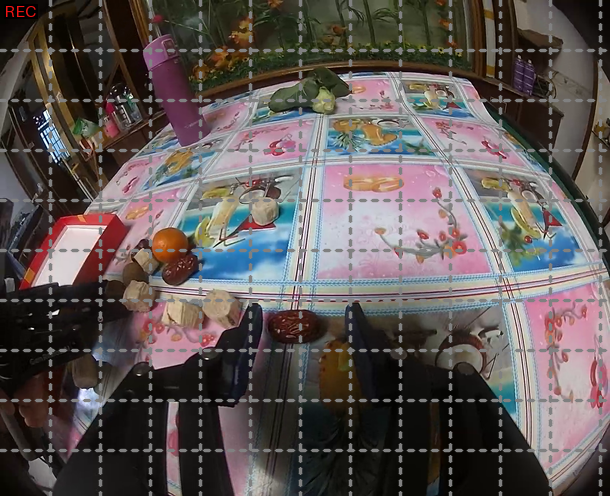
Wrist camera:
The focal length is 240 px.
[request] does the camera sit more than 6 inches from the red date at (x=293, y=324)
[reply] no
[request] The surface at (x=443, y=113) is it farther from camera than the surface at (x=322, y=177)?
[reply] yes
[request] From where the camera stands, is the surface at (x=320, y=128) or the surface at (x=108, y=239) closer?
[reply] the surface at (x=108, y=239)
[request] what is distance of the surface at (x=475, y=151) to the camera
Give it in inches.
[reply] about 8.3 inches
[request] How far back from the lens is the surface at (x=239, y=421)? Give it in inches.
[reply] about 3.8 inches
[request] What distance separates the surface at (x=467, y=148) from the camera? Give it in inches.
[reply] about 8.5 inches
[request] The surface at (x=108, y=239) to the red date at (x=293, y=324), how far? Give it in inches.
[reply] about 9.5 inches
